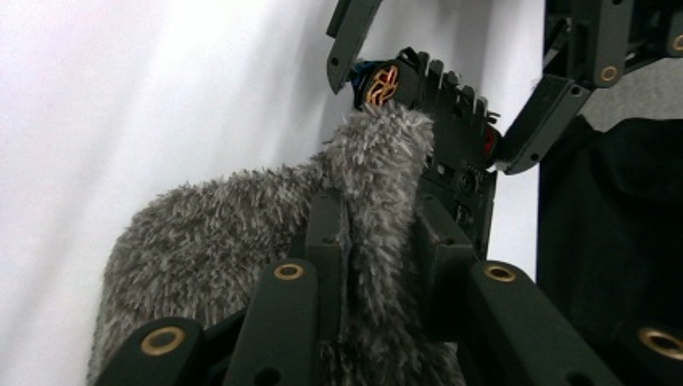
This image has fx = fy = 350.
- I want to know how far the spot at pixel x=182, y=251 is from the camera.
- About 3.6 inches from the camera.
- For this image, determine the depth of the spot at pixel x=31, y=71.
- About 5.8 inches from the camera.
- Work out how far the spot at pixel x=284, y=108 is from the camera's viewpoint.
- It's roughly 6.6 inches from the lens.
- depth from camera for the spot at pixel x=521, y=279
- Somewhere near 2.5 inches.
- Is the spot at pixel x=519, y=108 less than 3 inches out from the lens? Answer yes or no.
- No.
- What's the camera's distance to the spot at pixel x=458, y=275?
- Looks like 2.8 inches.
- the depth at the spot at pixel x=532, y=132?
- I'd say 5.3 inches.
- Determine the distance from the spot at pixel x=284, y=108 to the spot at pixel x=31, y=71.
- Approximately 4.2 inches.
